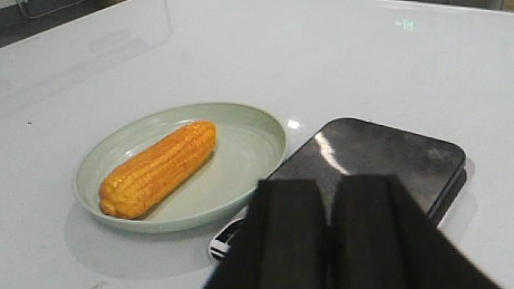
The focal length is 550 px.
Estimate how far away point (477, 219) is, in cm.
44.6
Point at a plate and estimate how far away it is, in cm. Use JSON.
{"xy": [250, 147], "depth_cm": 55.6}
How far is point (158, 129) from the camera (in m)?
0.590
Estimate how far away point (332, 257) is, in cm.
9.2
